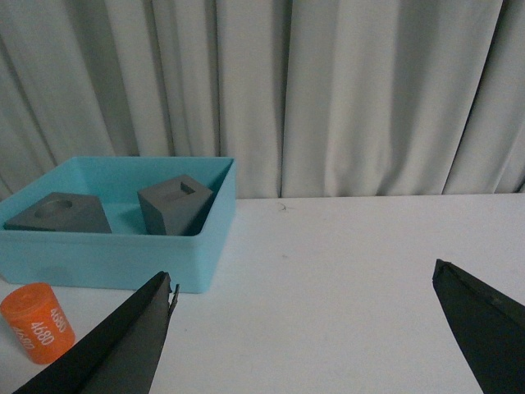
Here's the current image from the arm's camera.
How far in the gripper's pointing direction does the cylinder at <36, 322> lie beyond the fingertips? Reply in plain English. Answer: About 14.9 cm, forward only.
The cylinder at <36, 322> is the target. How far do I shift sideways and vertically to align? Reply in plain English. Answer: Move the gripper 24.2 cm left and 20.6 cm down.
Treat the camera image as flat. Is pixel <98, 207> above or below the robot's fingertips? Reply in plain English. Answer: In the camera image, pixel <98, 207> is above the robot's fingertips.
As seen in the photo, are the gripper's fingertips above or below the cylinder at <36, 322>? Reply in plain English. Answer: The gripper's fingertips appear above the cylinder at <36, 322> in the photo.
